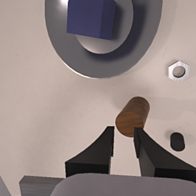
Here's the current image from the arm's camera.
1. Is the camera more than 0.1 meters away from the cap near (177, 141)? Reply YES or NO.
YES
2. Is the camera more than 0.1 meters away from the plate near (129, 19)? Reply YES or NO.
YES
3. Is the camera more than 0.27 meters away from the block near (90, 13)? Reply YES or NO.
NO
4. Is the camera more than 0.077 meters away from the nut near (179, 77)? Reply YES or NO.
YES
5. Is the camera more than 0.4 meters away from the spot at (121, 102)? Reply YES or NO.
NO
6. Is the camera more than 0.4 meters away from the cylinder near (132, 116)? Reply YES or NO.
NO
